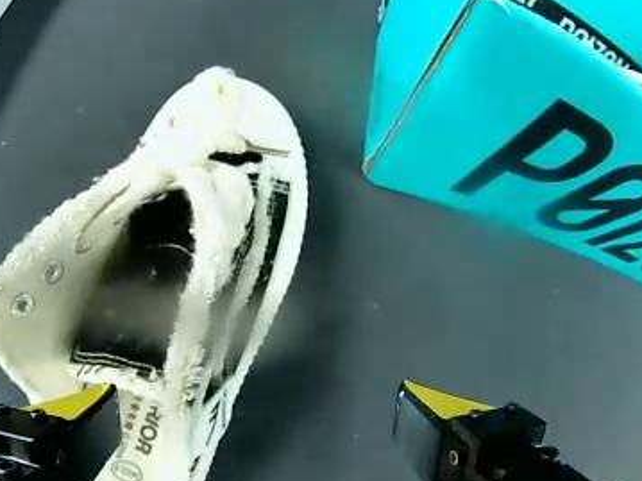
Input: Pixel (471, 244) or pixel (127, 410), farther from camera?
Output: pixel (471, 244)
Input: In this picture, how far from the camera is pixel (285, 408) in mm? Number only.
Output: 196
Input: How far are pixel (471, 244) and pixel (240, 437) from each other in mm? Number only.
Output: 185
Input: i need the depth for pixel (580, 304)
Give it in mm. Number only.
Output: 242
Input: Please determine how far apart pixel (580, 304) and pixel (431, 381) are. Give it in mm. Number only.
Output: 145
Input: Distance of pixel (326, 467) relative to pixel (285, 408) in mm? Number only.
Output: 45
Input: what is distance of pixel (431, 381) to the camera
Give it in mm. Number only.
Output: 212
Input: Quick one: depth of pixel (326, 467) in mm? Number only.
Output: 190
